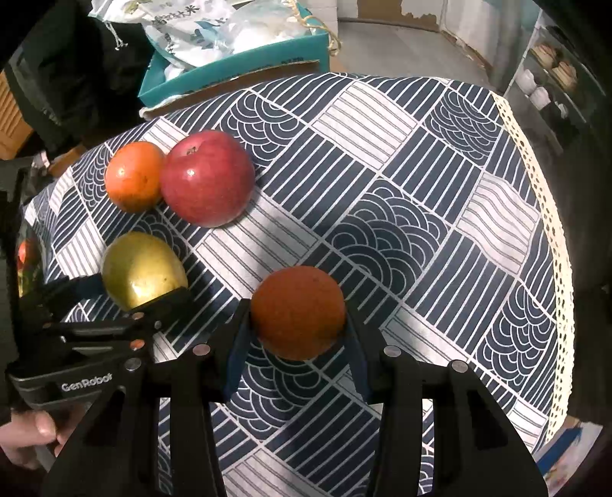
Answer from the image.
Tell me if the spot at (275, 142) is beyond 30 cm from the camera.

No.

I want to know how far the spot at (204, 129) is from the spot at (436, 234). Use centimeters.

Approximately 22.2 cm.

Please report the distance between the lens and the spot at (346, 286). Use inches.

Approximately 6.2 in.

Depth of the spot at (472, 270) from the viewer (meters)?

Approximately 0.140 m.

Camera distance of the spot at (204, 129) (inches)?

Approximately 7.6 in.

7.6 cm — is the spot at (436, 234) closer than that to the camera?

No.

